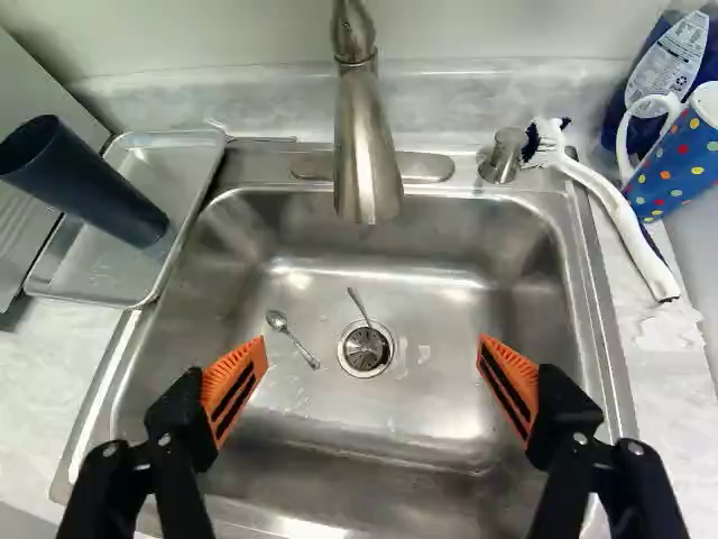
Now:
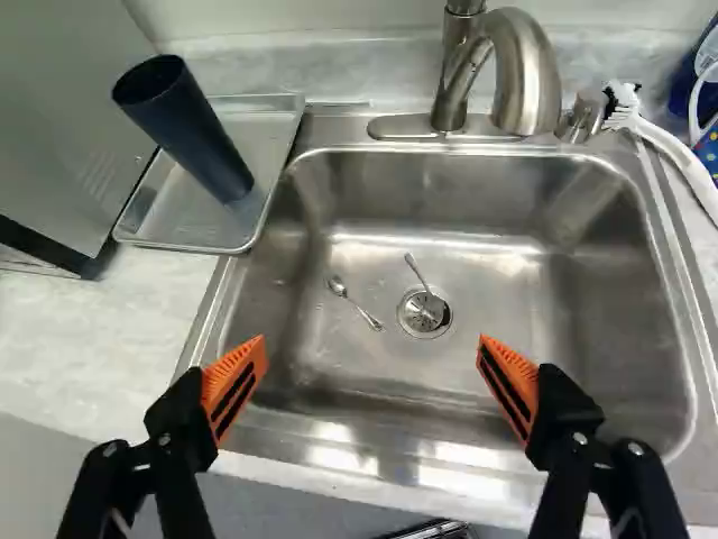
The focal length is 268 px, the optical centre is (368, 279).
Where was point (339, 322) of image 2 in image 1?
[277, 361]
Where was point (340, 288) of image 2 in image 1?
[279, 323]
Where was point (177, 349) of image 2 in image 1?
[74, 411]
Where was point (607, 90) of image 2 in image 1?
[531, 127]
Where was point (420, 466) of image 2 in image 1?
out of view
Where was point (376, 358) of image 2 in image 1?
[313, 399]
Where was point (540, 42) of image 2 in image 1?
[374, 118]
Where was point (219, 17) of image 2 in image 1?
[133, 56]
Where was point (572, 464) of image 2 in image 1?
on the gripper
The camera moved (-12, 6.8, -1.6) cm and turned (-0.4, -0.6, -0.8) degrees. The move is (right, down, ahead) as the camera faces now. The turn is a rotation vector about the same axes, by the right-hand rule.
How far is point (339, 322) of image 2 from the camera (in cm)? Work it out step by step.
In image 1: (277, 361)
Lens distortion: small
Corrected for the turn = (277, 361) rotated by (0.4, 0.6, 0.8) degrees = (279, 357)
Shift in x = 279 - 339 = -60 px
Pixels from centre = 279 - 368 = -89 px
Depth = (focal length · move right - pixels from centre · move ahead) / shift = (268 · (-12) - (-89) · (-1.6)) / (-60) = (-3216 - 142.4) / (-60) = -3358.4 / (-60) = 56.0 cm
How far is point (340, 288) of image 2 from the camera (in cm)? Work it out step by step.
In image 1: (279, 323)
Lens distortion: small
Corrected for the turn = (279, 323) rotated by (0.4, 0.6, 0.8) degrees = (282, 320)
Shift in x = 282 - 340 = -58 px
Pixels from centre = 282 - 368 = -86 px
Depth = (focal length · move right - pixels from centre · move ahead) / shift = (268 · (-12) - (-86) · (-1.6)) / (-58) = (-3216 - 137.6) / (-58) = -3353.6 / (-58) = 57.8 cm
